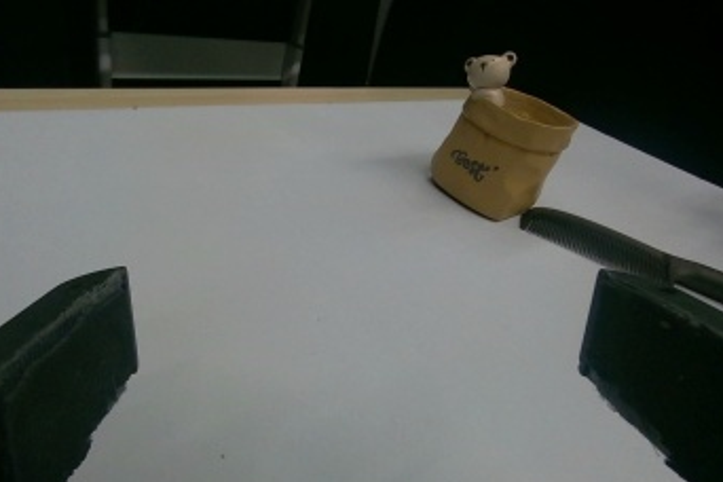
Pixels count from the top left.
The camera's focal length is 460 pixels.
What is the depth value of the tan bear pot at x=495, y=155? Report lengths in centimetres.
approx. 31.9 centimetres
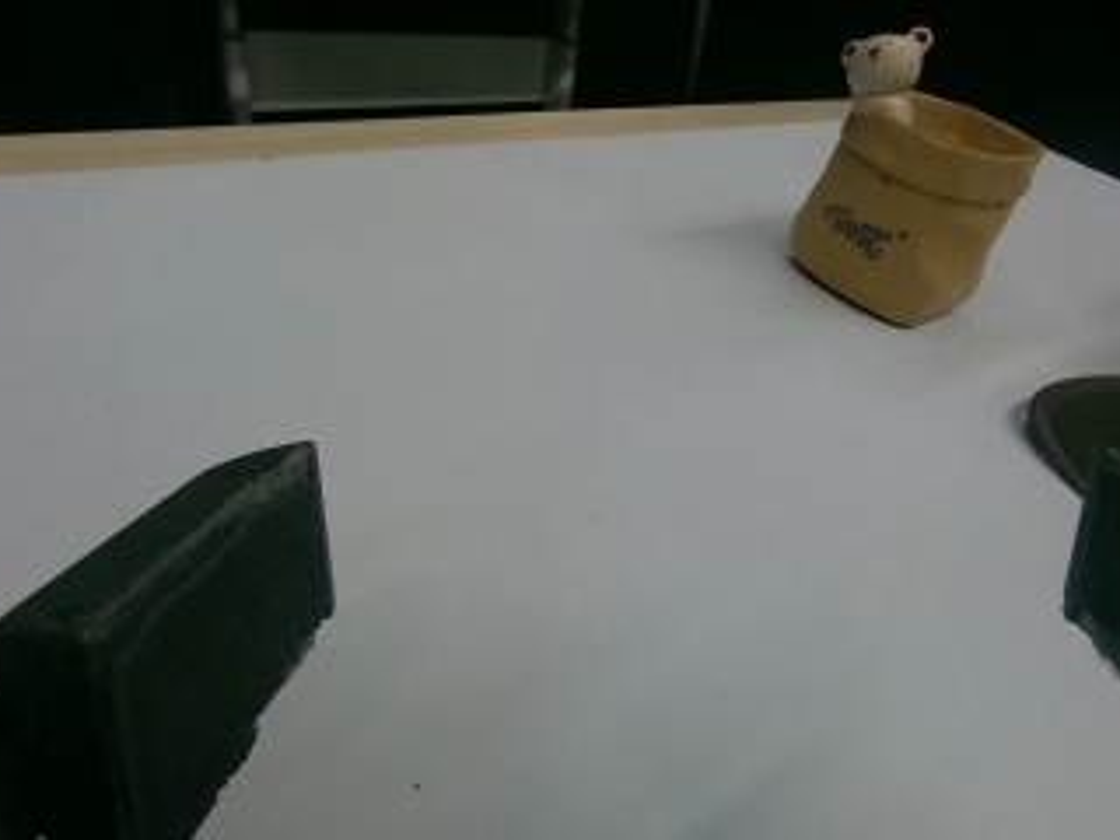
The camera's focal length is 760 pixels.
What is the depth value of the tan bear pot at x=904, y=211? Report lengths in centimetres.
approx. 30.0 centimetres
